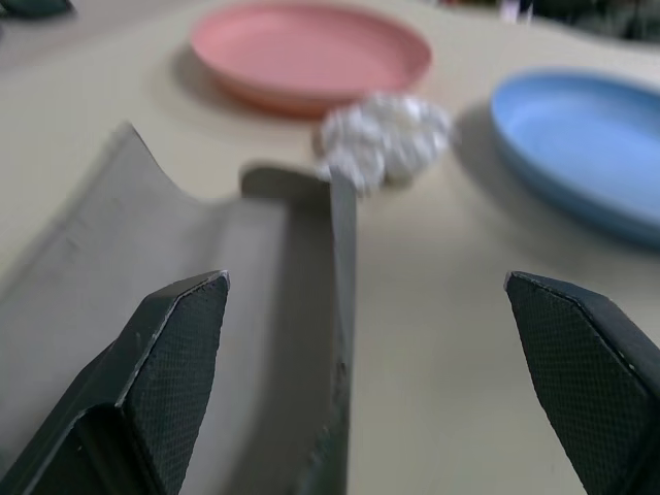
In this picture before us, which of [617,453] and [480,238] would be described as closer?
[617,453]

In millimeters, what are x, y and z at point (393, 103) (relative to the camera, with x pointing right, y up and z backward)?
(38, 87, -240)

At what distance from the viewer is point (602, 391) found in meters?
0.07

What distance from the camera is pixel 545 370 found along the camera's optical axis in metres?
0.08

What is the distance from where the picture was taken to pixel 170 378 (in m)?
0.07

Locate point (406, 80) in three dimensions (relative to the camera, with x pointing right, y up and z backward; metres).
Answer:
(0.057, 0.124, -0.296)

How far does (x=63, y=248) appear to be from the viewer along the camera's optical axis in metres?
0.18

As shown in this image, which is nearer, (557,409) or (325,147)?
(557,409)

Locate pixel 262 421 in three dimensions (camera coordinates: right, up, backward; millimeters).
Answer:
(-23, -58, -136)

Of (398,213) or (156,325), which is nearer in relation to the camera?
(156,325)

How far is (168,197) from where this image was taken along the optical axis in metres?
0.21

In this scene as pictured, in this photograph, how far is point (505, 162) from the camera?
0.881 ft

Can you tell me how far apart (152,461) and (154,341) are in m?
0.02

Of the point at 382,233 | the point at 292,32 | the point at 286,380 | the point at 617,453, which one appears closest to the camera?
the point at 617,453

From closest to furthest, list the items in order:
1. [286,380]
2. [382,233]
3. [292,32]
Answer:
[286,380] → [382,233] → [292,32]

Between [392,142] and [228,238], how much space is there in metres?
0.11

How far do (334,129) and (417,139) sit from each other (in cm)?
5.1

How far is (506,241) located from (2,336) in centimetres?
22.9

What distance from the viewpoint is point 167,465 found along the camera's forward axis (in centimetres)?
6.6

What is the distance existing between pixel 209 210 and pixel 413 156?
0.12 metres

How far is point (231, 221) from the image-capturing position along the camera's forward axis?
205 mm

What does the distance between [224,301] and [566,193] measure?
0.682 feet

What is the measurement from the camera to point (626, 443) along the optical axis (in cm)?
6.0
